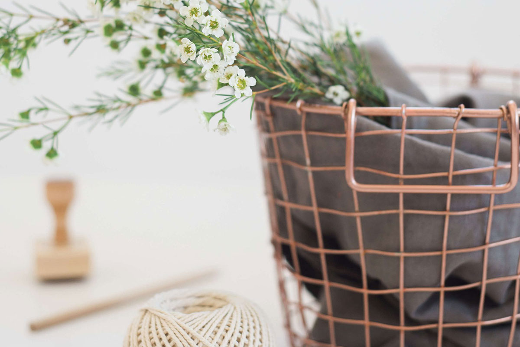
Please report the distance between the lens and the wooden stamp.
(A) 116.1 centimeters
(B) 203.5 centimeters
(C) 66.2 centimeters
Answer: C
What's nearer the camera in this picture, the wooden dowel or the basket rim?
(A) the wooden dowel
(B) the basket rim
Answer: B
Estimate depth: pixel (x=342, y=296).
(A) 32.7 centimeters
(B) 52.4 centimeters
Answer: B
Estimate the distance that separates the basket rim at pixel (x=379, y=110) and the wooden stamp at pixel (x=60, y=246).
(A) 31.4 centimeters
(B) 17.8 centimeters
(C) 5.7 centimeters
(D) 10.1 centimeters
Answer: A
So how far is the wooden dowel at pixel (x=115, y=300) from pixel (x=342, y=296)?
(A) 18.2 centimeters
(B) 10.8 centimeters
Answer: A
